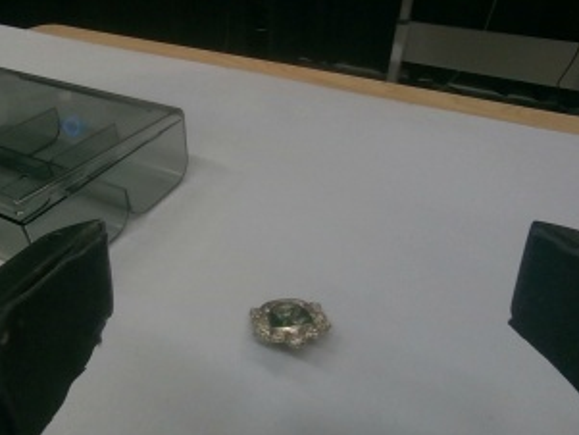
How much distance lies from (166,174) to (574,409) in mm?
235

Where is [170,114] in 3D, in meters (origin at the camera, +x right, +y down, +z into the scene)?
(-0.073, -0.063, 0.253)

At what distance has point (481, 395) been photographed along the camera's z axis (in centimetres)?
17.4

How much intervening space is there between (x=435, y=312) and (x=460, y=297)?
0.062ft

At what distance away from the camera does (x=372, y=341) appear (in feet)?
0.630

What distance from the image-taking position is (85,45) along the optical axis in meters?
0.504

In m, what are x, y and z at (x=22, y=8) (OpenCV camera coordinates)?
(-0.779, -0.609, 1.165)

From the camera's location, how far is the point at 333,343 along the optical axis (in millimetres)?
190

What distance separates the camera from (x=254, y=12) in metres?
1.604

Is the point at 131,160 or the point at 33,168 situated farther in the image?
the point at 33,168

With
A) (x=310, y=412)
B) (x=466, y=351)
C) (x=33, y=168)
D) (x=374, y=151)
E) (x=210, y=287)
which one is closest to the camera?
(x=310, y=412)

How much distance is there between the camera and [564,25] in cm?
158.4

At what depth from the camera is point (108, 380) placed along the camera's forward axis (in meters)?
0.170

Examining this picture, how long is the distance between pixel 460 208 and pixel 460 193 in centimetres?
1.9

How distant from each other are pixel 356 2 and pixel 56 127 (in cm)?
199.7

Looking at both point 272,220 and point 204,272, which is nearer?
point 204,272

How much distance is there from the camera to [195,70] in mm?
448

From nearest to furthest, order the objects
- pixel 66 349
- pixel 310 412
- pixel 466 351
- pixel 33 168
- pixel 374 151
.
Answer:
pixel 66 349 < pixel 310 412 < pixel 466 351 < pixel 33 168 < pixel 374 151

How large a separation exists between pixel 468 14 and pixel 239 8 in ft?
2.945

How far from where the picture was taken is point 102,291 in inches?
3.09

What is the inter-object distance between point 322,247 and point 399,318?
59 mm

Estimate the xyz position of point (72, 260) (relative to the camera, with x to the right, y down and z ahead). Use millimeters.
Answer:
(-37, 7, 69)

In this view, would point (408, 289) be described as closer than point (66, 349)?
No
